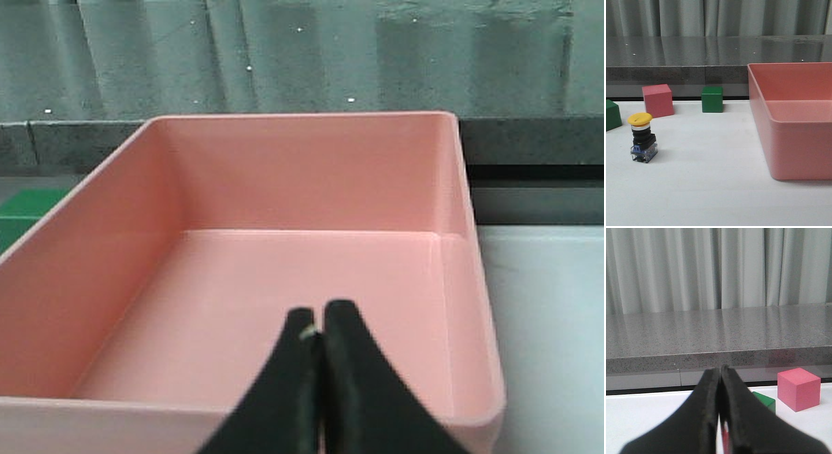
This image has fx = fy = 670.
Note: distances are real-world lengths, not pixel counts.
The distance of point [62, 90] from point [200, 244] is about 9.1 in.
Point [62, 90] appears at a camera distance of 25.3 in.
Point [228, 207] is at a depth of 21.7 in.
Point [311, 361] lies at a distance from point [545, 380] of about 13.0 in.
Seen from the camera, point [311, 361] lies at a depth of 3.7 in.
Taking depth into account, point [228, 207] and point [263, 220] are 1.2 in apart.
